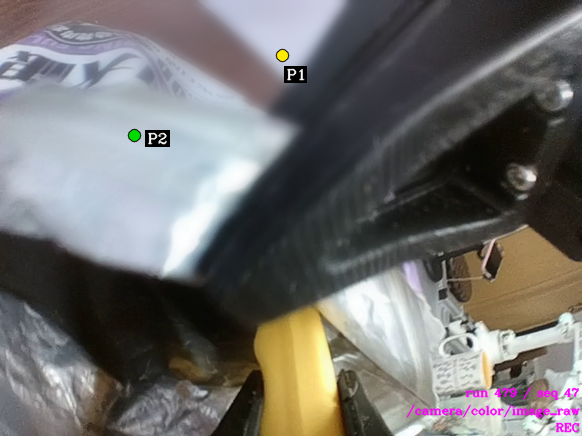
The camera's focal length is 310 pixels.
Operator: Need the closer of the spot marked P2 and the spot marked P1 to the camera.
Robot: the spot marked P2
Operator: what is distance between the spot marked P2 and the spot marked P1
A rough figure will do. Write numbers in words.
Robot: sixty-four centimetres
